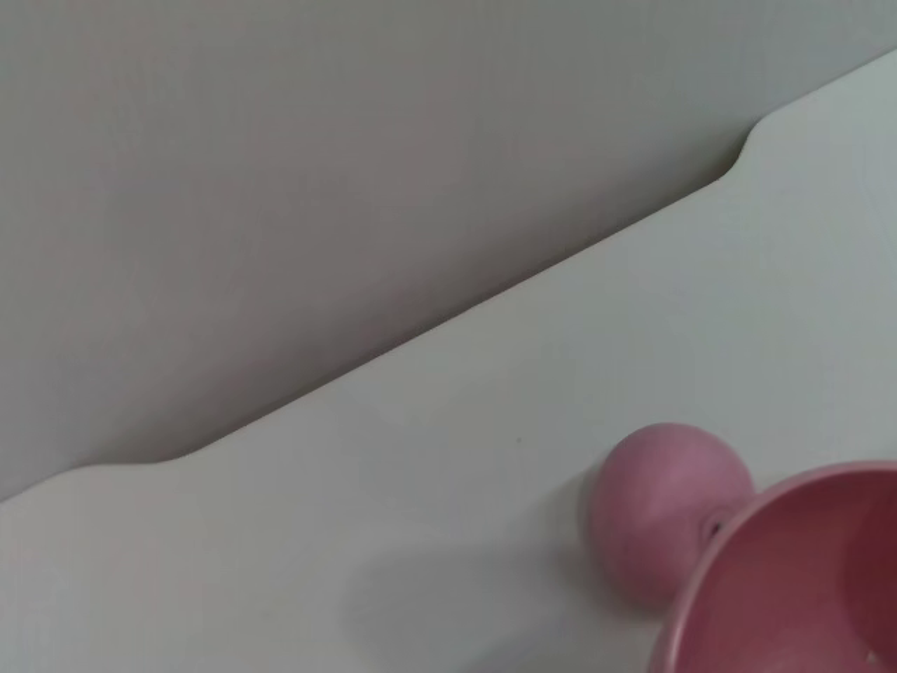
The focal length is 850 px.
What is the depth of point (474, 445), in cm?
37.6
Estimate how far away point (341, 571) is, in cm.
34.7
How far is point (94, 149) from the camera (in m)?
0.284
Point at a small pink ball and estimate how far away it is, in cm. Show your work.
Location: (660, 513)
Edges: (603, 573), (712, 436)
Span in pixels = √((712 - 603)² + (573 - 436)²) = 175 px
Real span ≈ 6.5 cm
Distance = focal length × real span / span in pixels = 850 × 6.5 / 175 = 31.6 cm
